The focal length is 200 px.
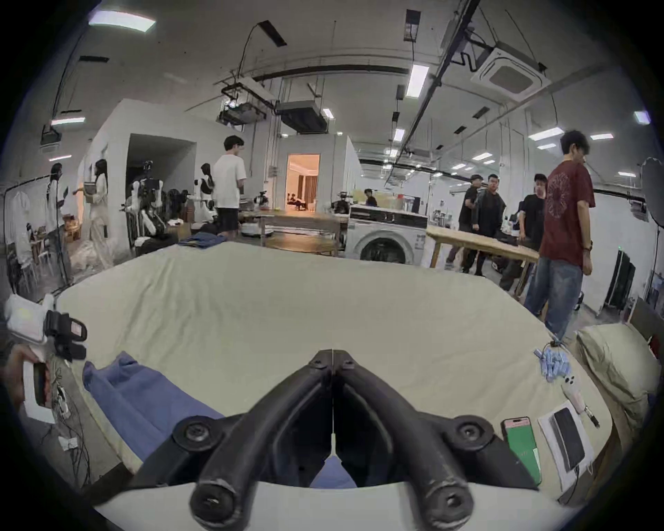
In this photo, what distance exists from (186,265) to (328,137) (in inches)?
250.50

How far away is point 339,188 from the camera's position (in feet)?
19.64

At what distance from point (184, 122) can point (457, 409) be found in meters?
5.79

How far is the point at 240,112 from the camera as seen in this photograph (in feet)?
13.10

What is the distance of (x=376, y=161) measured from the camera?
6.96 metres

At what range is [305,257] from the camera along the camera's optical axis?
1.05 m

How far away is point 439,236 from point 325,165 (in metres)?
5.54

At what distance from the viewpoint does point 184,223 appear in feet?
8.53

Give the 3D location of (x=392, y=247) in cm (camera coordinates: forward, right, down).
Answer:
(143.2, 45.6, -13.8)

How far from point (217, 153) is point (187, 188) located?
1.31 m

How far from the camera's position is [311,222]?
5.101 feet

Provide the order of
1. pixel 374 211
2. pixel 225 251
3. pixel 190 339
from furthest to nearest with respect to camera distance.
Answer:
1. pixel 374 211
2. pixel 225 251
3. pixel 190 339

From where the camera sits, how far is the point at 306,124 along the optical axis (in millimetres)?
4732

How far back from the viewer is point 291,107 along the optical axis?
13.236ft

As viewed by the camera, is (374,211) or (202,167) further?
(202,167)

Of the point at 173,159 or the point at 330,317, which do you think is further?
the point at 173,159

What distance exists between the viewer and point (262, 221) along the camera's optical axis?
168.6cm

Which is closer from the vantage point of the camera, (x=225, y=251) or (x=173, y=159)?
(x=225, y=251)

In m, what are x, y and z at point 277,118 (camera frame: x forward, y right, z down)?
(5.149, -1.787, -4.860)

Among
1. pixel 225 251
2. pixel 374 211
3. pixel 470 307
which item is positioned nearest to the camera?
pixel 470 307

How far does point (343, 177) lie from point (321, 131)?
68.38 inches

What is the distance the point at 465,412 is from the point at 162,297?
0.83 m

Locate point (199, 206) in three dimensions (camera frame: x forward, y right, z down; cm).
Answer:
(327.1, -268.3, -118.7)
